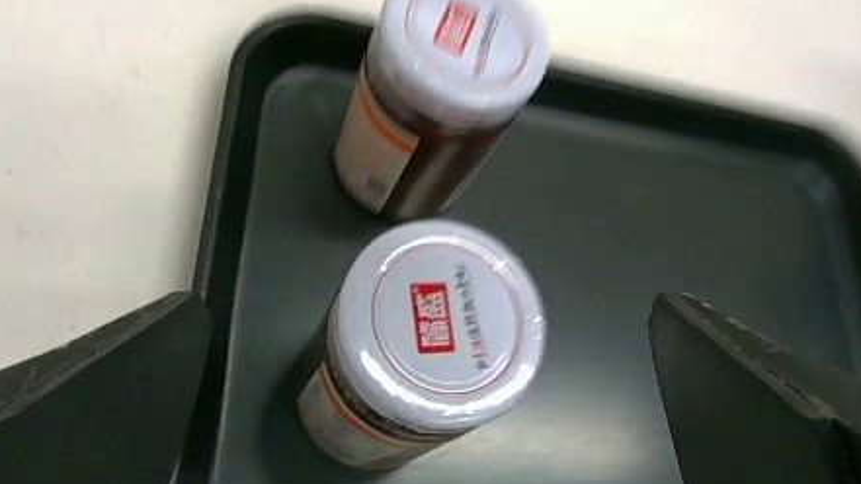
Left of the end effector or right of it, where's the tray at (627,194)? right
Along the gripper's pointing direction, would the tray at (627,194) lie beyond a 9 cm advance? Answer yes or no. yes
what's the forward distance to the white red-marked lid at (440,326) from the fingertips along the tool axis 33 mm
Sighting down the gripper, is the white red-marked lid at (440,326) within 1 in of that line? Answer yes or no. no
